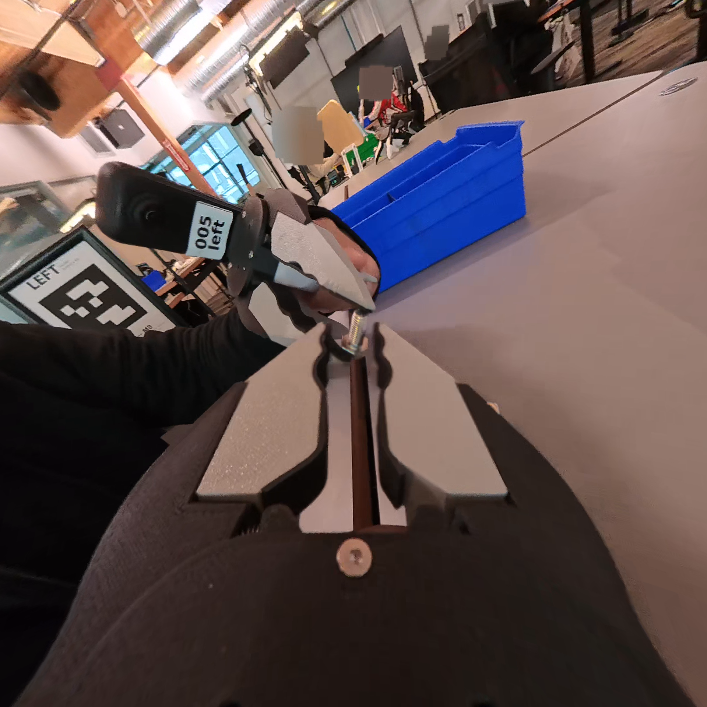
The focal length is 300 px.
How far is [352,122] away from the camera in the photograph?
1.489 m

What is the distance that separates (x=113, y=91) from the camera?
12.281ft

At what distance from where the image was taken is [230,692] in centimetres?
3.7

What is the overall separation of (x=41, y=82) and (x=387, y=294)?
5.840m

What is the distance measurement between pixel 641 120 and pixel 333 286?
1.809 feet

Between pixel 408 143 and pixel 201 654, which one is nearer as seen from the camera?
pixel 201 654

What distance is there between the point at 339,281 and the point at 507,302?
0.209 m

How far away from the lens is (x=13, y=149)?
3408 mm

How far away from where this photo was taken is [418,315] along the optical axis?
0.345 metres

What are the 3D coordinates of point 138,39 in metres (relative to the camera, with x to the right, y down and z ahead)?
(-2.325, -3.391, 3.204)

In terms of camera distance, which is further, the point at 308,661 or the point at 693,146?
the point at 693,146

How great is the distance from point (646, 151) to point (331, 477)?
49.7cm

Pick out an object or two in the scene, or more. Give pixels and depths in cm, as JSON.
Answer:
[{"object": "nut", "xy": [354, 347], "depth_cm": 14.2}, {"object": "blue bin", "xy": [440, 206], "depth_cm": 35.9}, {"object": "tabletop", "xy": [573, 306], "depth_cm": 24.0}]

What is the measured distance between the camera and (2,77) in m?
3.190

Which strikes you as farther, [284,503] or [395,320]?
[395,320]

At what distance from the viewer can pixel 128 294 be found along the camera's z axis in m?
0.737

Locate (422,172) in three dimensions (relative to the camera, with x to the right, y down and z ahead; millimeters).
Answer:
(119, -311, 509)

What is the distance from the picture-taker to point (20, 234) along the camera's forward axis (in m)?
3.392
